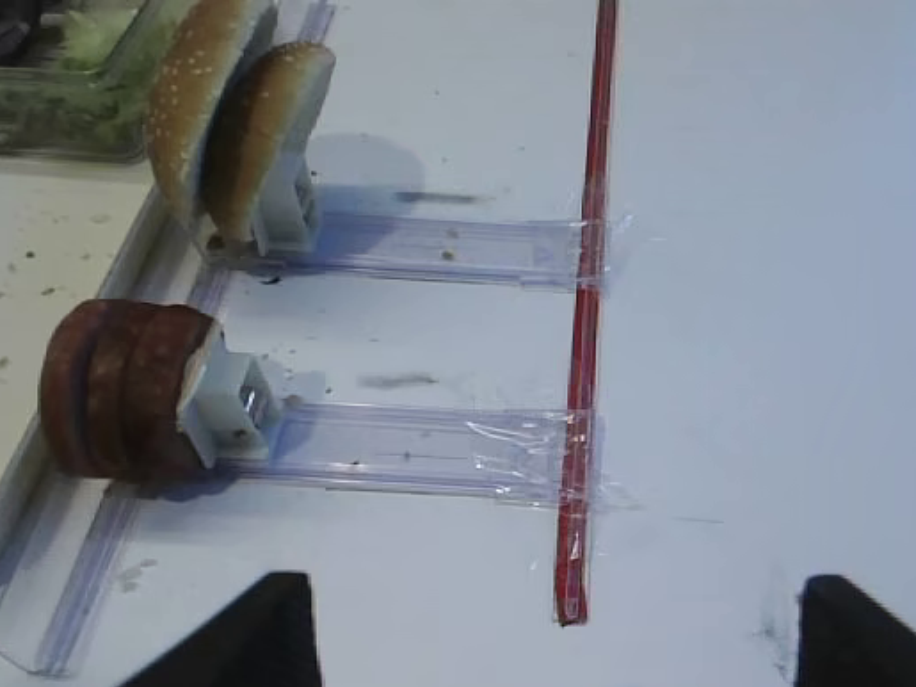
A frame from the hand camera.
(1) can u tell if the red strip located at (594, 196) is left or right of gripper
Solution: right
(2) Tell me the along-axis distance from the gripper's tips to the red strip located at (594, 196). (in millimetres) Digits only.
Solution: 329
